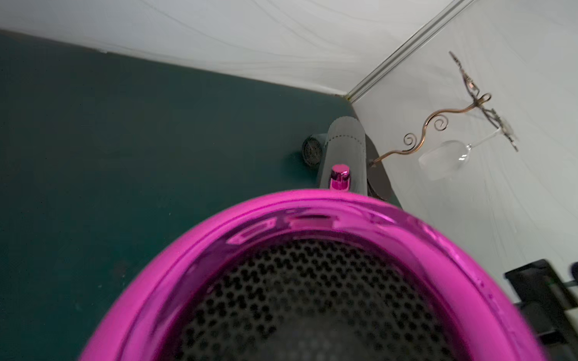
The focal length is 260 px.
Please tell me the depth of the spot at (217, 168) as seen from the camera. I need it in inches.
17.4
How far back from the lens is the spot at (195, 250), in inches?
2.6
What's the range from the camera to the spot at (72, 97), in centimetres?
35.4
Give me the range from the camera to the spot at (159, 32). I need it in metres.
0.419
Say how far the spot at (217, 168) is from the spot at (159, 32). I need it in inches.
8.8
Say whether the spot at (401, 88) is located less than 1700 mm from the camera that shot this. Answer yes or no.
yes
